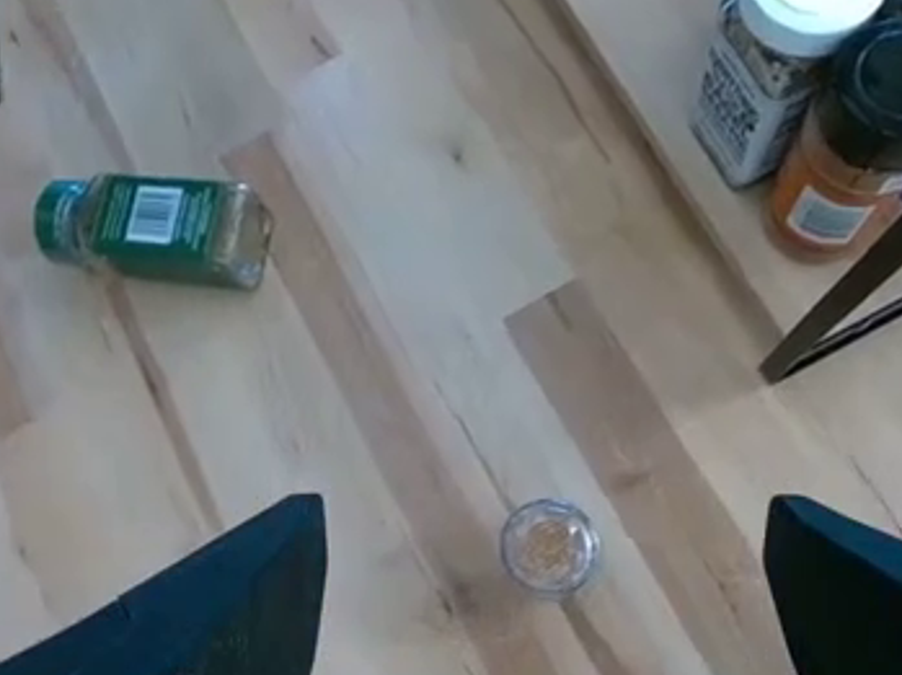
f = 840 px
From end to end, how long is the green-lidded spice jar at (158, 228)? It's about 0.117 meters long.
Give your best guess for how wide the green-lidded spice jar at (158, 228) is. The green-lidded spice jar at (158, 228): about 0.048 meters.
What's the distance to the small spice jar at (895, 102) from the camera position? Roughly 0.260 meters from the viewpoint.
